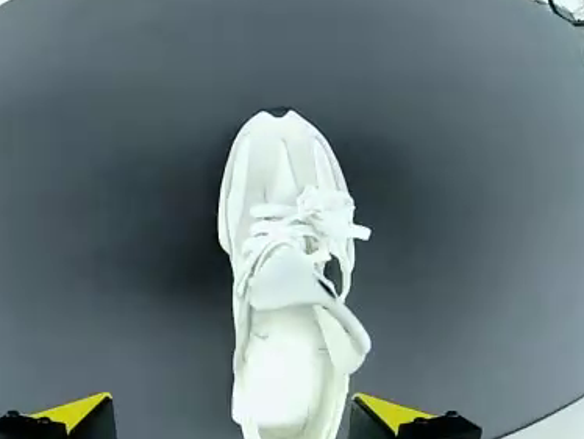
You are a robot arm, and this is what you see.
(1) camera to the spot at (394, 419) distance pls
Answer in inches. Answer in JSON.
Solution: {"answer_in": 3.2}
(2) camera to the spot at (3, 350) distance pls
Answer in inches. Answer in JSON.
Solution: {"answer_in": 9.6}
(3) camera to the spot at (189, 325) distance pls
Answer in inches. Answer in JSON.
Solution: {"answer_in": 10.8}
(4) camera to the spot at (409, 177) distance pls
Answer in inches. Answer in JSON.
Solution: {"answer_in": 12.1}
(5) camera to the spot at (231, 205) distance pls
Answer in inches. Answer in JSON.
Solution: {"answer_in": 9.0}
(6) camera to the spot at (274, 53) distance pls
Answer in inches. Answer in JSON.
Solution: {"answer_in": 11.8}
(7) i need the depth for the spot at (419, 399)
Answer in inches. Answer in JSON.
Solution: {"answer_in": 11.6}
